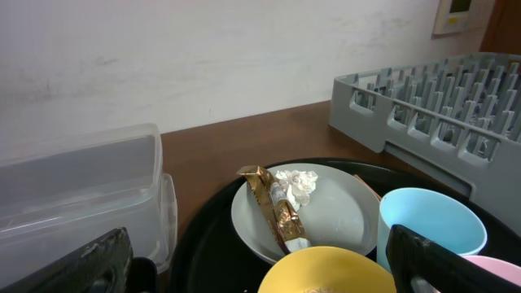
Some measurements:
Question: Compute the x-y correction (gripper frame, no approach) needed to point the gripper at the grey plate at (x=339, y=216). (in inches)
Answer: right by 4.0 and down by 6.2

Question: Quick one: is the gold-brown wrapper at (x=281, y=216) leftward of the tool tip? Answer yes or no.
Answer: no

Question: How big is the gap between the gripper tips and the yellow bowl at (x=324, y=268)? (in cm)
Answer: 16.3

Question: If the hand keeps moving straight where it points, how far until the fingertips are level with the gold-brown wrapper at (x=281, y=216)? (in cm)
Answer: 16.7

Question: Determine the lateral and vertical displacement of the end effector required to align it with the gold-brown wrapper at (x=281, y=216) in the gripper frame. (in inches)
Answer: right by 0.9 and down by 5.2

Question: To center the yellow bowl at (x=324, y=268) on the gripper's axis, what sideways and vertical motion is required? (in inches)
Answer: right by 2.2 and down by 4.9

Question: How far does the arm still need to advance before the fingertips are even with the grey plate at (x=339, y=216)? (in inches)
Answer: 7.8

